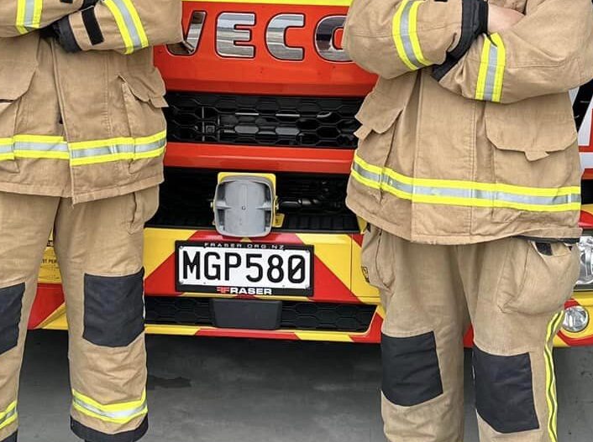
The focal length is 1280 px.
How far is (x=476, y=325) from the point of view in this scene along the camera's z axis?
112 inches

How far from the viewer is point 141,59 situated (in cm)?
292

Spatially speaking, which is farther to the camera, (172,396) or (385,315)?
(172,396)

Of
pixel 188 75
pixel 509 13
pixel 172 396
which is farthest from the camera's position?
pixel 172 396

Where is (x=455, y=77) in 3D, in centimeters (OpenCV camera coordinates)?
(32, -29, 259)

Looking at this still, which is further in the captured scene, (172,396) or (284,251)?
(172,396)

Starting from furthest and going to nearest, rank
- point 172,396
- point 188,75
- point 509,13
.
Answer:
point 172,396 → point 188,75 → point 509,13

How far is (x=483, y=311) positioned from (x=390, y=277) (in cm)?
23

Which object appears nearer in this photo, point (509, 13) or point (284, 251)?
point (509, 13)

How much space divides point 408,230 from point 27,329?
0.97 m

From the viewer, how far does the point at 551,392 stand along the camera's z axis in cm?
285

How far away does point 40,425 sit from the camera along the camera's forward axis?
11.9 ft

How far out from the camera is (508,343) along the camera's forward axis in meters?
2.78

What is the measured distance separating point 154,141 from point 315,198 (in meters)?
0.57

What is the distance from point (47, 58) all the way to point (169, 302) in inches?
32.3

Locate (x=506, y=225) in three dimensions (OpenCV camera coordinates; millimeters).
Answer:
(439, 8, 2694)

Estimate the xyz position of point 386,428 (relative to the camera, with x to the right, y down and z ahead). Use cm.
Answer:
(21, 48, 303)

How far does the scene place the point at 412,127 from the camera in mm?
2772

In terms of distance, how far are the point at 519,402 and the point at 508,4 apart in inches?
33.7

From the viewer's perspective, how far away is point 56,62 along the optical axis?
280 cm

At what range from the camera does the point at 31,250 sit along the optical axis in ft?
9.59

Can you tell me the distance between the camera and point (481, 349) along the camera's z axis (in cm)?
282

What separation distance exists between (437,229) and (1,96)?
38.9 inches
